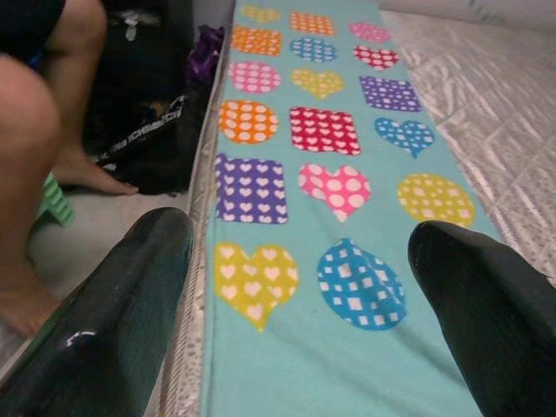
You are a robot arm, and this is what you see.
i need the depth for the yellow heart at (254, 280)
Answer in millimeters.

It's 467mm away.

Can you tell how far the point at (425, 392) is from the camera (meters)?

Estimated at 0.396m.

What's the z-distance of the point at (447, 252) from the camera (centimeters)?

The camera is 8.4cm from the point at (447, 252).

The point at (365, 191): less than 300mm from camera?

no

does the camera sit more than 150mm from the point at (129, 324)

no

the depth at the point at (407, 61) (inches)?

Somewhere near 39.2in.

